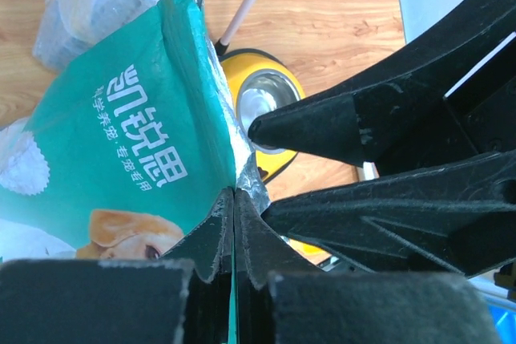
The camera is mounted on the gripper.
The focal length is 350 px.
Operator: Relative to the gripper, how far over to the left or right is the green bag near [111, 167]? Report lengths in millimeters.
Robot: Left by 64 mm
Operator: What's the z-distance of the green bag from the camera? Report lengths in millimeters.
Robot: 182 mm
